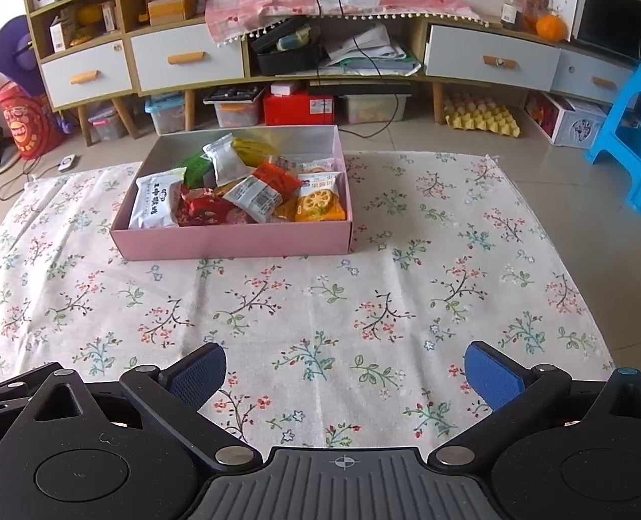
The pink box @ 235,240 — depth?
13.6 inches.
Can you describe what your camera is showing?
A black two-fingered gripper faces a floral cloth with a pink box of snack packets on it, and behind it is a low wooden cabinet with white drawers and assorted household items.
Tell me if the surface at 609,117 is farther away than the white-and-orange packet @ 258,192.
Yes.
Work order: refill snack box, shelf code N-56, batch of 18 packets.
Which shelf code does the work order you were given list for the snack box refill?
N-56
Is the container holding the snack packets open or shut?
It is open at the top.
